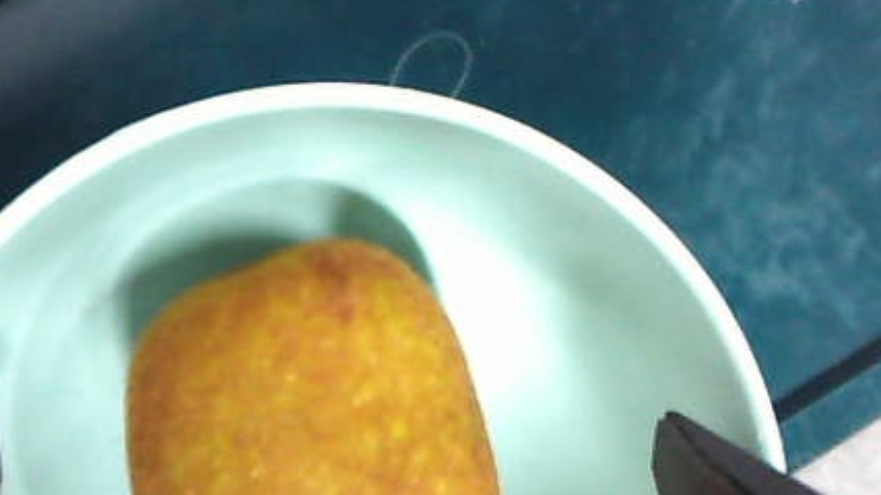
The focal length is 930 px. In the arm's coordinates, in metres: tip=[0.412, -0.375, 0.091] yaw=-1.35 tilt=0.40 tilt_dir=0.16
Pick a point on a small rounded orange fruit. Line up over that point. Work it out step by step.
Small rounded orange fruit: pixel (312, 465)
Spot straight below the gripper: (337, 433)
Error right in the image: about -0.004 m
Error up in the image: about -0.004 m
Image right, in the arm's axes = (cos(yaw), sin(yaw)) = (cos(-1.35), sin(-1.35)) = (0.219, -0.976)
Image up, in the arm's axes = (-sin(yaw), cos(yaw)) = (0.976, 0.219)
Move = error right * image right + error up * image up = -0.004 * (0.219, -0.976) + (-0.004) * (0.976, 0.219) = (-0.005, 0.003) m
Target = tip + move = (0.412, -0.375) + (-0.005, 0.003) = (0.407, -0.372) m
Distance to move = sqrt((-0.005)^2 + 0.003^2) = 0.006 m
Lined up already (within 0.02 m)? 0.006 < 0.02, so yes
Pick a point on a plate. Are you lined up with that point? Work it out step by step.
Plate: pixel (593, 326)
Spot straight below the gripper: (337, 433)
Error right in the image: about 0.045 m
Error up in the image: about 0.012 m
Image right, in the arm's axes = (cos(yaw), sin(yaw)) = (cos(-1.35), sin(-1.35)) = (0.219, -0.976)
Image up, in the arm's axes = (-sin(yaw), cos(yaw)) = (0.976, 0.219)
Move = error right * image right + error up * image up = 0.045 * (0.219, -0.976) + 0.012 * (0.976, 0.219) = (0.022, -0.041) m
Target = tip + move = (0.412, -0.375) + (0.022, -0.041) = (0.434, -0.416) m
Distance to move = sqrt(0.022^2 + (-0.041)^2) = 0.047 m
Lined up (within 0.02 m)? 0.047 >= 0.02, so no
